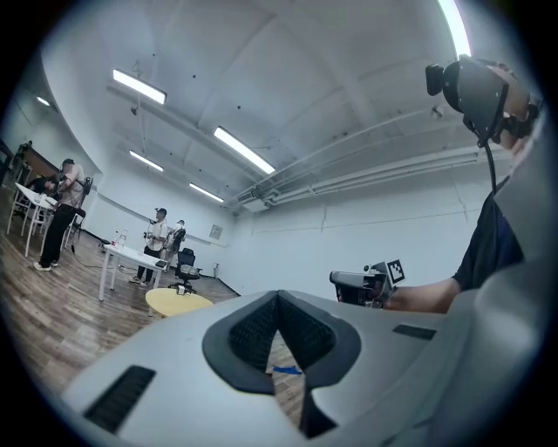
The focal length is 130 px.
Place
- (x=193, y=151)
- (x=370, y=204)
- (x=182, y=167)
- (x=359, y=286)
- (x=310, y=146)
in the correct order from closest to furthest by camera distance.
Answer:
(x=359, y=286) → (x=370, y=204) → (x=310, y=146) → (x=193, y=151) → (x=182, y=167)

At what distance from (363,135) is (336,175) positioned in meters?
1.07

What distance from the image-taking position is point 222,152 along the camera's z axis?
3.00 metres

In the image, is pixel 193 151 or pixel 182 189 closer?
pixel 193 151

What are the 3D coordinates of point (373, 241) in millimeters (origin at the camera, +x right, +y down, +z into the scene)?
(1593, 343, 1914)

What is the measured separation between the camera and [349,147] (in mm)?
2451

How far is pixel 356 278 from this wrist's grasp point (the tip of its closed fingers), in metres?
0.23

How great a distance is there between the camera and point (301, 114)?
2108mm

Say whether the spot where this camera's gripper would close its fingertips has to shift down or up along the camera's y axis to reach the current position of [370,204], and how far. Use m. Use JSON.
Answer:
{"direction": "up", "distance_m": 0.358}

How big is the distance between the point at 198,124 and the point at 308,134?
2.56m

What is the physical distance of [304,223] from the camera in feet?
10.33

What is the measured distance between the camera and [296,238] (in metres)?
3.16

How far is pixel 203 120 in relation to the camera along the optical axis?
2.35 meters

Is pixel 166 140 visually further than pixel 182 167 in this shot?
No

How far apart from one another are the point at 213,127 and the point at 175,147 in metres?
1.61

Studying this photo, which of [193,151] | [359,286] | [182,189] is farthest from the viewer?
[182,189]

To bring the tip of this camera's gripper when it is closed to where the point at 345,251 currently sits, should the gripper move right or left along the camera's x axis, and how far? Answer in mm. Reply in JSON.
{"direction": "right", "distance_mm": 1214}

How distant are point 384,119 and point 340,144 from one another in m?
1.05

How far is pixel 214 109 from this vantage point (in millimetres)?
2102

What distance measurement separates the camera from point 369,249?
192.2cm

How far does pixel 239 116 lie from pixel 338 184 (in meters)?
2.44

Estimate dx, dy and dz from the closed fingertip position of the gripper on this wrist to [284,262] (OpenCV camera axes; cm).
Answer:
(14.5, 95.6, 301.2)

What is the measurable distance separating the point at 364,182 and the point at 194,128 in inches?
144.63

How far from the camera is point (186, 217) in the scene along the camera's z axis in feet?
15.54

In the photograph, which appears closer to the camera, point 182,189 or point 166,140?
point 166,140

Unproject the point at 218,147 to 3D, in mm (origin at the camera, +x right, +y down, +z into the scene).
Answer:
(-1516, -1848, 2919)

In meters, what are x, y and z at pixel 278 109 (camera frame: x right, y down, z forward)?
(0.004, -2.127, 2.075)
